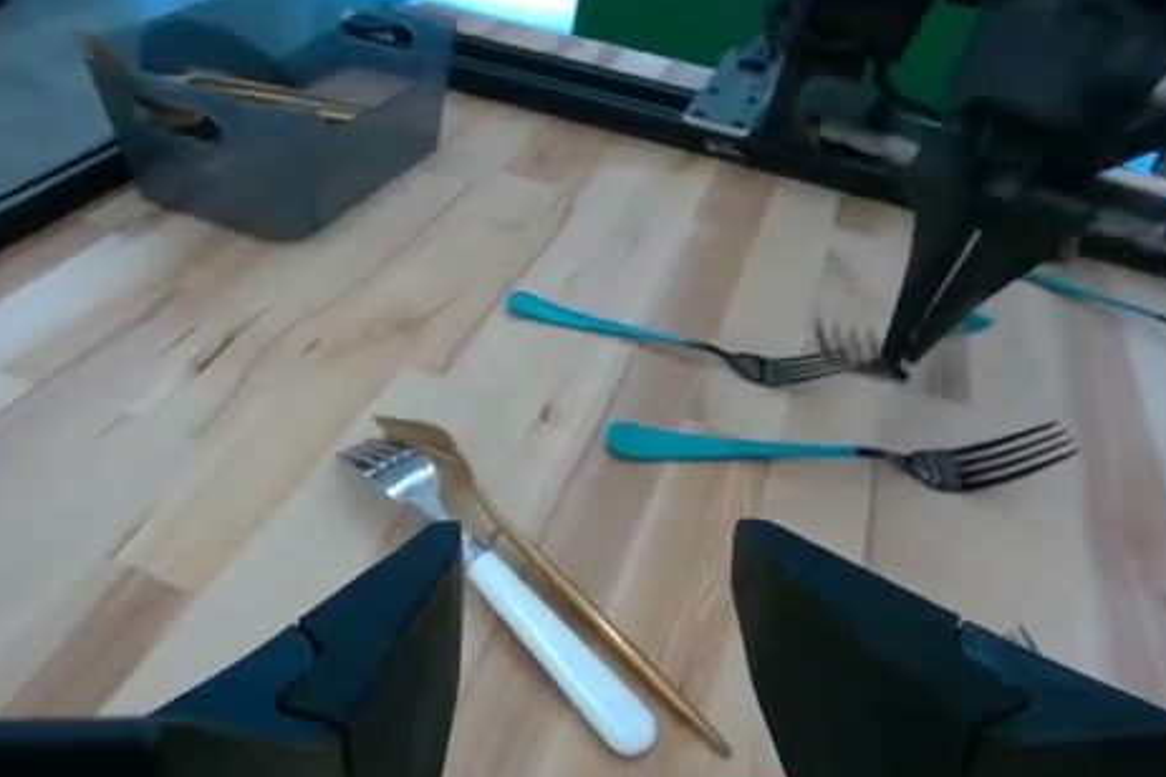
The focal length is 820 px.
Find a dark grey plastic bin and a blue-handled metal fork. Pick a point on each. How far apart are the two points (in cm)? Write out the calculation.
Dark grey plastic bin: pixel (261, 167), depth ≈ 42.9 cm
Blue-handled metal fork: pixel (773, 372), depth ≈ 41.3 cm
Difference in the image plane ≈ 28.6 cm
Depth difference = 42.9 - 41.3 = 1.6 cm
Distance = √(difference in the image plane² + depth difference²) = √(28.6² + 1.6²) = 28.6 cm
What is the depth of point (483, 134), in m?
0.586
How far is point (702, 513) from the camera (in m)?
0.337
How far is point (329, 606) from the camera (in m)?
0.079
